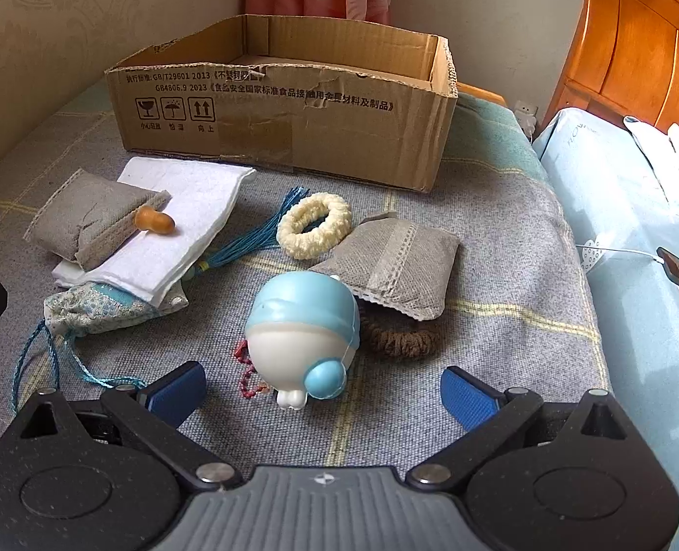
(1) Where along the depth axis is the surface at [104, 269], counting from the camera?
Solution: Somewhere near 6.0 in.
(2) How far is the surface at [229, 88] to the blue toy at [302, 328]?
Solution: It comes to 6.7 in.
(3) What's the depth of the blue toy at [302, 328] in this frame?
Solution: 5.0 in.
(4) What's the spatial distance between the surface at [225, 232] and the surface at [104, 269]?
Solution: Around 3.0 in.
